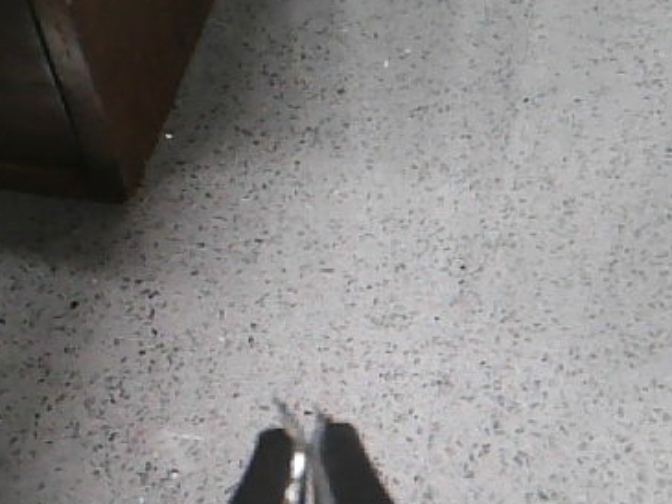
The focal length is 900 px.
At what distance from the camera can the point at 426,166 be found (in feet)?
1.120

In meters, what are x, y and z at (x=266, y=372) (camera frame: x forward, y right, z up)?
(0.291, -0.023, -0.039)

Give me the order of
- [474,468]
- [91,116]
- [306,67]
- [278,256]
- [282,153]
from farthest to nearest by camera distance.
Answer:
[306,67] → [282,153] → [278,256] → [91,116] → [474,468]

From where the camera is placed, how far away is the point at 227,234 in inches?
12.73

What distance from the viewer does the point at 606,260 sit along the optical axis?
313mm

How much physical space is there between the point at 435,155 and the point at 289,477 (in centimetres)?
25.7

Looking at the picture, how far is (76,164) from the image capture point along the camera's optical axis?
1.042 feet

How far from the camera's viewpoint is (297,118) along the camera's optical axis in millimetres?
357

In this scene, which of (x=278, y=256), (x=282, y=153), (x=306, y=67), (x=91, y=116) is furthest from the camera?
(x=306, y=67)

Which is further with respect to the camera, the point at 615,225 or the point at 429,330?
the point at 615,225

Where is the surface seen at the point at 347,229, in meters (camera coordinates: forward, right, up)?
(0.324, 0.004, 0.008)

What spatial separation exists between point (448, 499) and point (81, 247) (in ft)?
0.506

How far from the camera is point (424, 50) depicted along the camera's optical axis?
0.380 m

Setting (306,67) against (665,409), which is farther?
(306,67)

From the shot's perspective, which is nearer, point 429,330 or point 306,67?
point 429,330

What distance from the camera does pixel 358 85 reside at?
0.368 metres

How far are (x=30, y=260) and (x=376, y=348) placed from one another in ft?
0.417

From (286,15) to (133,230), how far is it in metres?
0.129

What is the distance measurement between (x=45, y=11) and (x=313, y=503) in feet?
0.666

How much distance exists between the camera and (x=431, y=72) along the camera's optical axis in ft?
1.218

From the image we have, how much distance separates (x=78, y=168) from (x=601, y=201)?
18.8 centimetres

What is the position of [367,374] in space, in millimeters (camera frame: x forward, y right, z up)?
(290, 10, -39)

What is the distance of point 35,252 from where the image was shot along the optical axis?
1.048 ft
